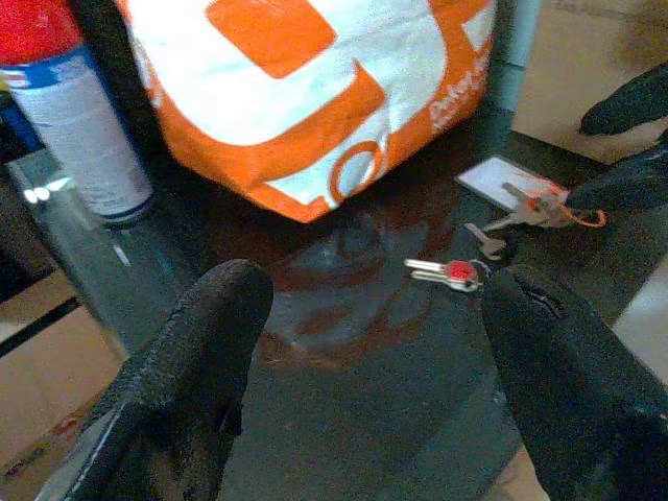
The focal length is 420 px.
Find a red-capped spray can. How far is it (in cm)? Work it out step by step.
Position in the image: (47, 65)
Edges: (33, 124), (105, 90)
Size in pixels = sqrt((105 - 33)^2 + (124 - 90)^2) = 80 px
Physical size: about 5.3 cm
Depth = focal length * physical size / size in pixels = 420 * 5.3 / 80 = 27.8 cm
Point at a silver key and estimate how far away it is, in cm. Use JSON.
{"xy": [493, 245], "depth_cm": 31.6}
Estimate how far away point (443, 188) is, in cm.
37.1
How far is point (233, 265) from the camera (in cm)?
9.4
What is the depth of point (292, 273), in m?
0.321
